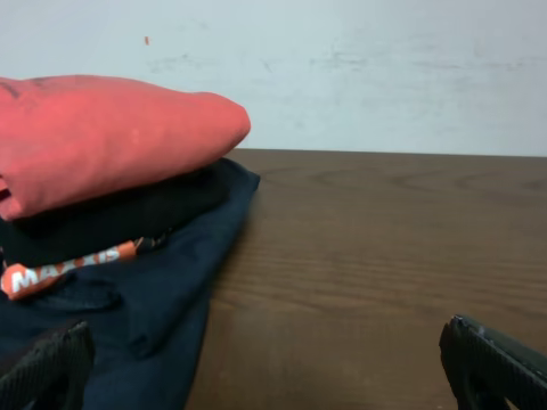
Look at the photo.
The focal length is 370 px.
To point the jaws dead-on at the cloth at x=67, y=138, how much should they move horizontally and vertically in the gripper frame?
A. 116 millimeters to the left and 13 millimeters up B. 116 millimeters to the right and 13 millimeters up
A

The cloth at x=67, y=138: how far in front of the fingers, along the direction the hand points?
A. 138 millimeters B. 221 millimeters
A

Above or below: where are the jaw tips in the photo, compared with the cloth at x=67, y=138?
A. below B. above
A

